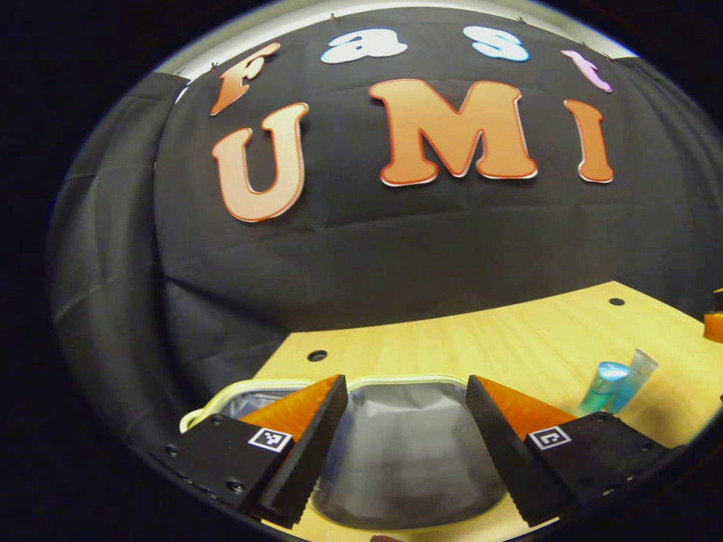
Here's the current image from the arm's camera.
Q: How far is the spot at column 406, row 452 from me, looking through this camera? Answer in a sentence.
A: From the lens, the spot at column 406, row 452 is about 23.1 cm away.
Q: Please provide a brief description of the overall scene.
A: A wide-angle view shows a two-fingered gripper with orange inner parts and square black-and-white markers above a light wooden table. A grey container-like item with a pale yellow-green edge lies in front of the gripper, and small blue-green and translucent items are on the right. Behind the table, a dark cloth backdrop displays decorative letters reading "Fast UMI".
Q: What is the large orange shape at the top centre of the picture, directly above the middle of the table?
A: A letter M
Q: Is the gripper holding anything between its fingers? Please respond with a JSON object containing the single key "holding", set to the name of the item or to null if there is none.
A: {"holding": null}
